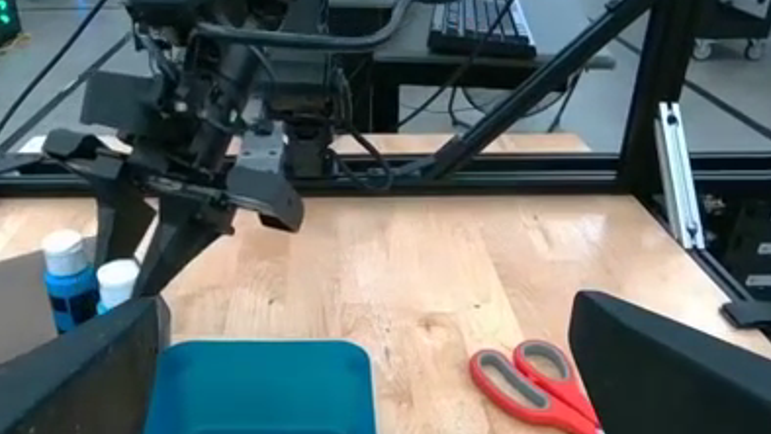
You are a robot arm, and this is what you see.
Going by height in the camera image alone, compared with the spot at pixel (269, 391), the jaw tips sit higher.
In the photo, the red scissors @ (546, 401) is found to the right of the gripper.
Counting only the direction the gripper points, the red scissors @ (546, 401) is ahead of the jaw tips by 25 cm.
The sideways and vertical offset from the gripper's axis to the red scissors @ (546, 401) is 15 cm right and 21 cm down.
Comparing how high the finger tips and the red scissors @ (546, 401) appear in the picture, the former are higher.
